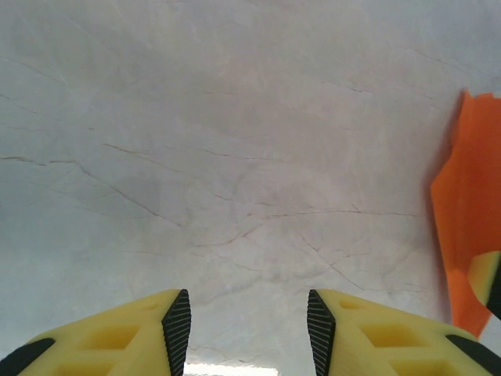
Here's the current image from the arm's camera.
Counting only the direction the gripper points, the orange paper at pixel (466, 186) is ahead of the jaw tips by 5.6 inches.
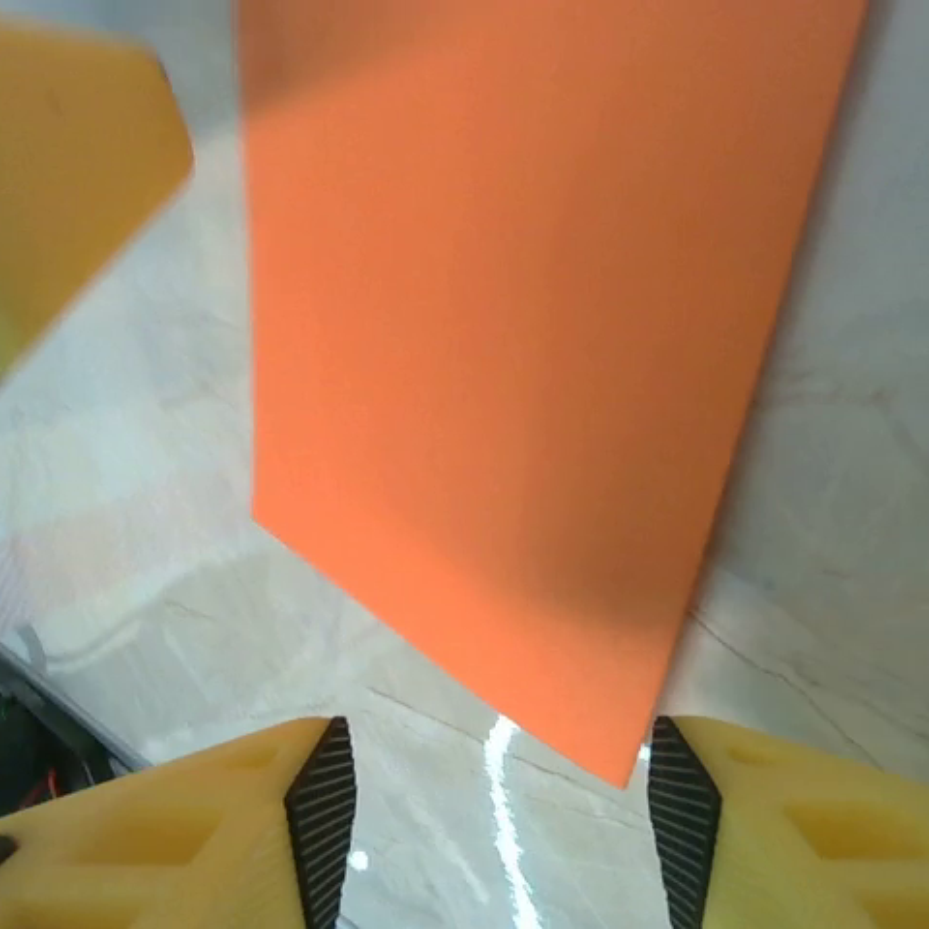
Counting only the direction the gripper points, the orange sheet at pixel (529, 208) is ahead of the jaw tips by 1.2 inches.
